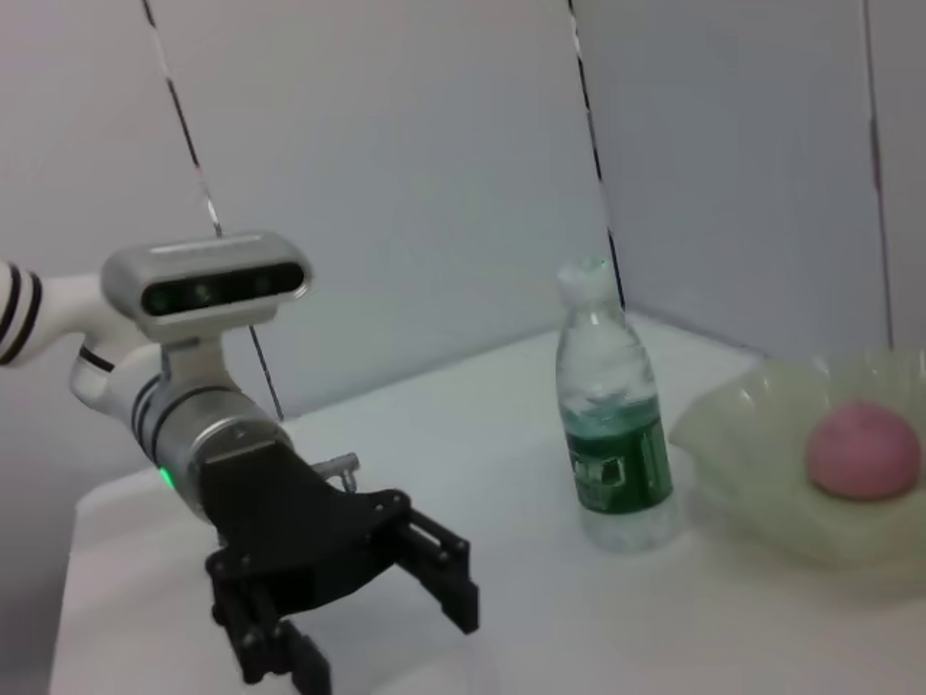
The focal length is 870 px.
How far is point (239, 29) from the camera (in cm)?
78.4
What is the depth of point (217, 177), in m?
0.809
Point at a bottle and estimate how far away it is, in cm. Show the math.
Location: (605, 384)
Edge pixels: (580, 261), (638, 551)
Size in the image = √((638 − 580)² + (551 − 261)²) = 296 px
True size ≈ 17.9 cm
Depth = focal length × true size / size in the image = 870 × 17.9 / 296 = 52.6 cm
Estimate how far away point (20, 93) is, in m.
0.738
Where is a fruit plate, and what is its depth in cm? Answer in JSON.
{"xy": [744, 433], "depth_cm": 57.6}
